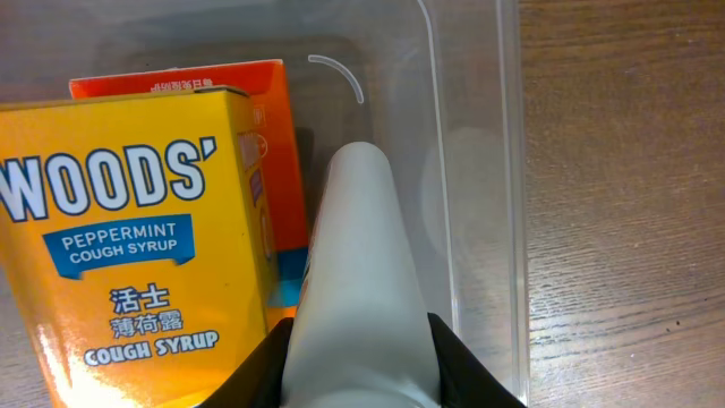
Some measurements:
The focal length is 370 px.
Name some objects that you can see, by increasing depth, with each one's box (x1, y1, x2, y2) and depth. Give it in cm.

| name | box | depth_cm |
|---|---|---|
| yellow cough syrup box | [0, 88, 276, 407] | 8.6 |
| red box | [69, 60, 308, 306] | 12.3 |
| clear plastic container | [0, 0, 529, 401] | 18.1 |

